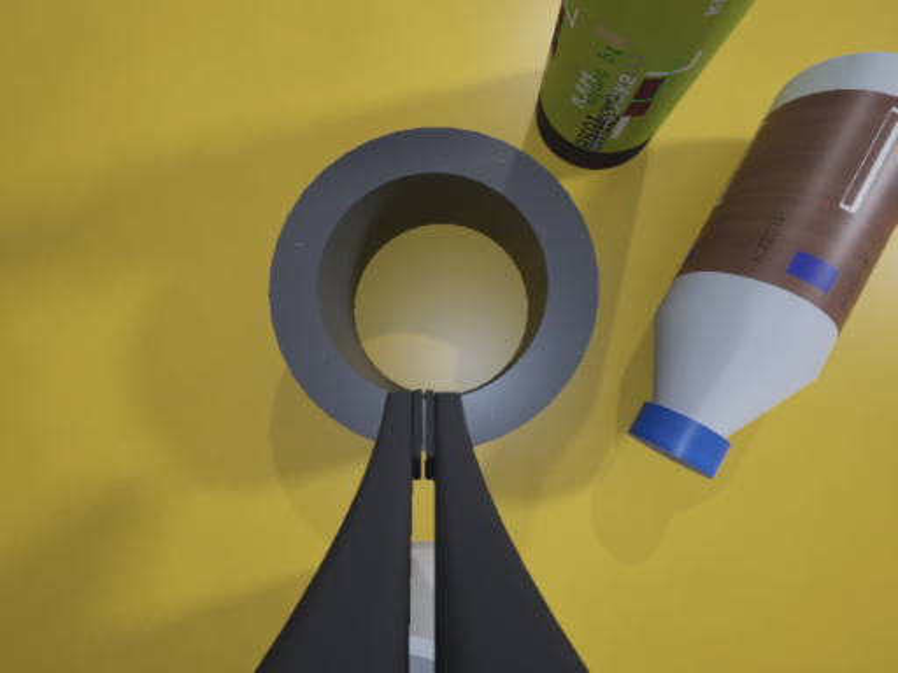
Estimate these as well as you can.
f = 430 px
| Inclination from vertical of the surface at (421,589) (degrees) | 1 |
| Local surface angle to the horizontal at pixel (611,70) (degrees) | 90 |
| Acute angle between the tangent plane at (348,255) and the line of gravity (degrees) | 0 |
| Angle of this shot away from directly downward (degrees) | 6 |
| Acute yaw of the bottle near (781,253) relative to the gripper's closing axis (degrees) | 59 |
